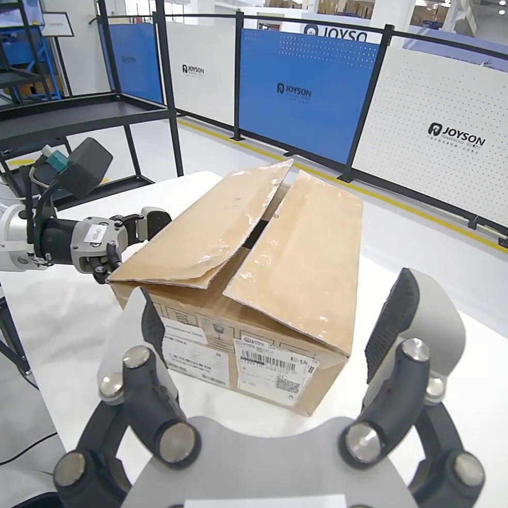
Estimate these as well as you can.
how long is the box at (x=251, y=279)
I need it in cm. 34.7
